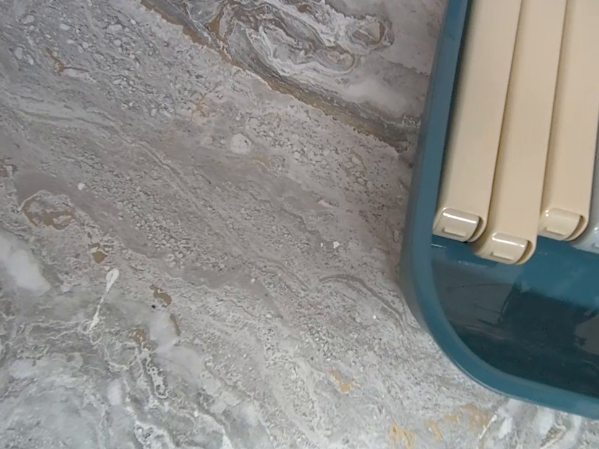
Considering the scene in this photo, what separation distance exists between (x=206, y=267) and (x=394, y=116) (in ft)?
0.41

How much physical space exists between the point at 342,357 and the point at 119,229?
0.405 feet

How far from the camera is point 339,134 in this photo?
0.23m

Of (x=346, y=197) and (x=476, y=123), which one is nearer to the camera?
(x=476, y=123)

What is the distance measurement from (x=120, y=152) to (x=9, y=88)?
2.21 inches

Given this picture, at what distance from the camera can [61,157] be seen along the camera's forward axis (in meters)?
0.22

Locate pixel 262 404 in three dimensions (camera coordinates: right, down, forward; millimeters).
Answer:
(-16, 83, 208)

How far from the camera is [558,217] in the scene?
188mm

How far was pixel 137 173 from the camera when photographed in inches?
8.83

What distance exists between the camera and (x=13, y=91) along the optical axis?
229 millimetres

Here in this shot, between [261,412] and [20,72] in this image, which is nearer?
[261,412]

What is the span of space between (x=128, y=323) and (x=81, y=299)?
23mm

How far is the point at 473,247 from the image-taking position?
0.660 ft

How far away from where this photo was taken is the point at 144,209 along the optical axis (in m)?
0.22

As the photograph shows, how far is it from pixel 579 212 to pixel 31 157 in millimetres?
266

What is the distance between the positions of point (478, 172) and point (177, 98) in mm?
156

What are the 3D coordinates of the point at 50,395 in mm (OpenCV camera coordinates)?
(-108, 72, 207)

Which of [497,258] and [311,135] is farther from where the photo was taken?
[311,135]

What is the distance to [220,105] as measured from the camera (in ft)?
0.76

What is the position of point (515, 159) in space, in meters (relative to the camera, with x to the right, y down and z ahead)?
(0.107, -0.030, 0.190)

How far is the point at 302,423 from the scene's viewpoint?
0.21m
